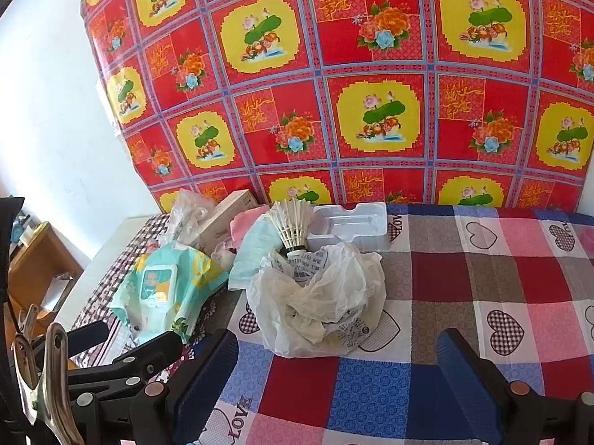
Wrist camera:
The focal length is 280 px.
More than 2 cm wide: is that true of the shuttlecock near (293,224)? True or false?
true
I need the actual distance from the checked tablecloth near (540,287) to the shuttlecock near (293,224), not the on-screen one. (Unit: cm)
approximately 34 cm
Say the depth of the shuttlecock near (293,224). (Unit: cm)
approximately 36 cm
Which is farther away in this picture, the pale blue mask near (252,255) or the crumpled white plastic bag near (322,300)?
the pale blue mask
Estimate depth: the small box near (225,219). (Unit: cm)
approximately 43 cm
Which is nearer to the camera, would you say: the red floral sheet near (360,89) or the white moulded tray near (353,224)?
the red floral sheet
